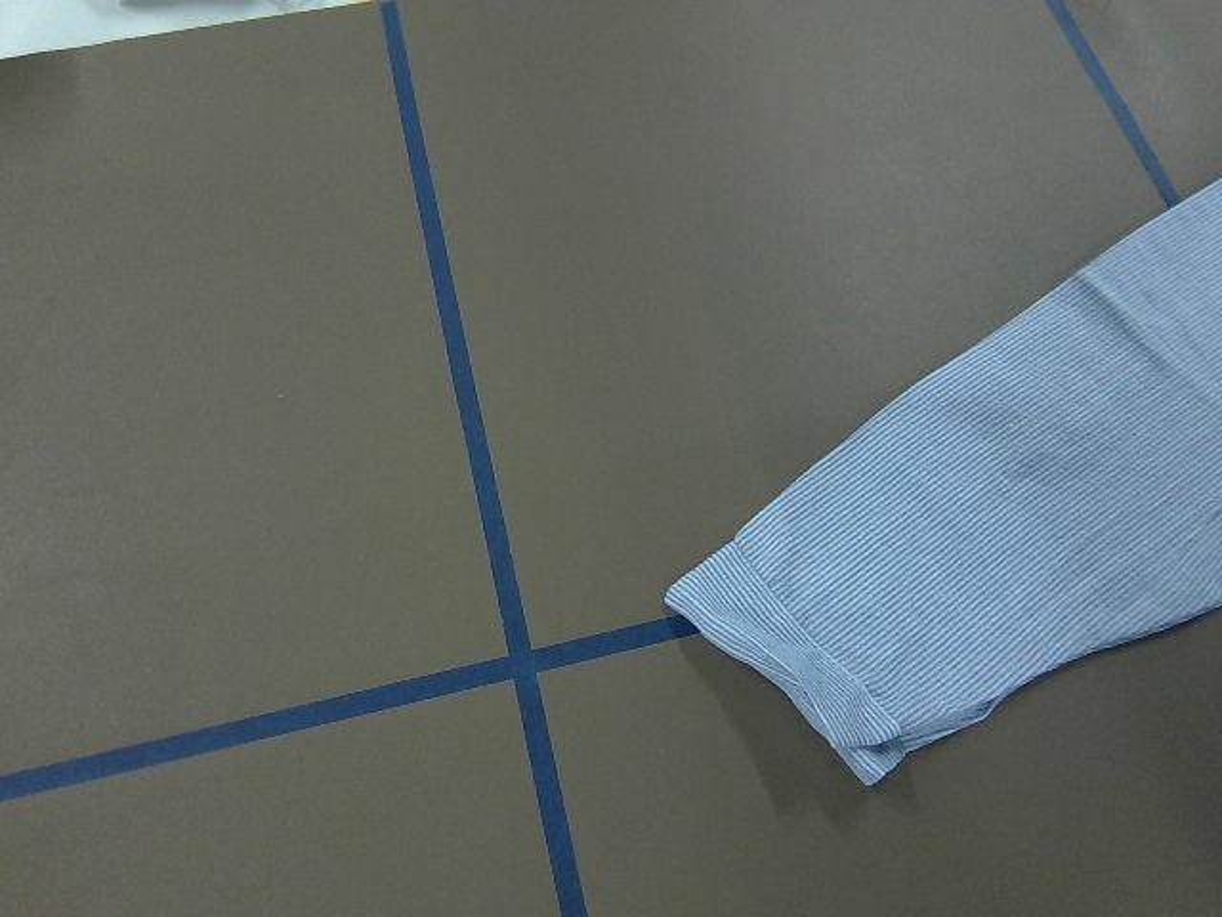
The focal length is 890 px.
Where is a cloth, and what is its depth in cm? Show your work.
Location: (1016, 524)
Edge pixels: (932, 375), (1119, 643)
Span in pixels = sqrt((1119 - 932)^2 + (643 - 375)^2) = 327 px
Actual span: about 14.8 cm
Depth = focal length * actual span / span in pixels = 890 * 14.8 / 327 = 40.3 cm
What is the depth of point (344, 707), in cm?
37.6
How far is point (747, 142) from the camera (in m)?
0.496
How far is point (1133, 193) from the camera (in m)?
0.491
